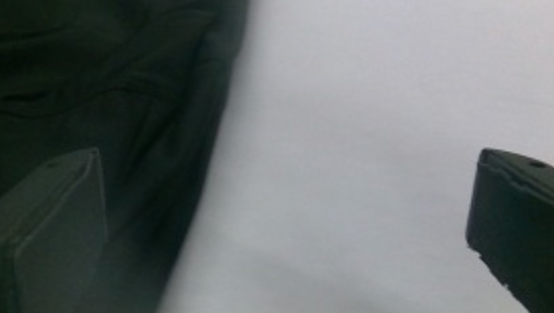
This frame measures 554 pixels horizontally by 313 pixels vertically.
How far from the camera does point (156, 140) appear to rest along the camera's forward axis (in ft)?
0.56

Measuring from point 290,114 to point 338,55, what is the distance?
44 millimetres

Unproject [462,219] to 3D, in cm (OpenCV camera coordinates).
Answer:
(6.3, 2.1, 15.7)

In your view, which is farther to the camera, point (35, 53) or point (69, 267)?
point (35, 53)

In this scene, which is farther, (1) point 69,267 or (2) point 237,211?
(2) point 237,211

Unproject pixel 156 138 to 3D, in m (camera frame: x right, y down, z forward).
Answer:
(-0.048, -0.007, 0.172)

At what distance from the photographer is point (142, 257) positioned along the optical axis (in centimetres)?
14.2

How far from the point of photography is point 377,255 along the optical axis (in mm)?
149

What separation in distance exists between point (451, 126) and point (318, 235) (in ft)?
0.25

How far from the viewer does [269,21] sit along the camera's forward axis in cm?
22.4

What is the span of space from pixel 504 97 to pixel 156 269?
15.7 cm

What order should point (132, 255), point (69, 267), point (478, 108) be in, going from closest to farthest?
1. point (69, 267)
2. point (132, 255)
3. point (478, 108)

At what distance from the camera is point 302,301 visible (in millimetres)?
139

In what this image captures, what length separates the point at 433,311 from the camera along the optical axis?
138 mm

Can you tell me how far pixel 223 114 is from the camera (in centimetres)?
18.6

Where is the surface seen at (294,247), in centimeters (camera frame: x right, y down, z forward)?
(0.5, 3.0, 15.0)

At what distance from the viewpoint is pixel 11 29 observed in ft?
0.69

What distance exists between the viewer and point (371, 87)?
0.20 meters

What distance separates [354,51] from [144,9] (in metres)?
0.11

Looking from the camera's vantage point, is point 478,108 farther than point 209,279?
Yes

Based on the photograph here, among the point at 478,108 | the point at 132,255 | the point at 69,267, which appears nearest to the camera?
the point at 69,267

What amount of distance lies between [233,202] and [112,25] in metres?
0.12

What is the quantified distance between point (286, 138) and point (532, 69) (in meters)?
0.12
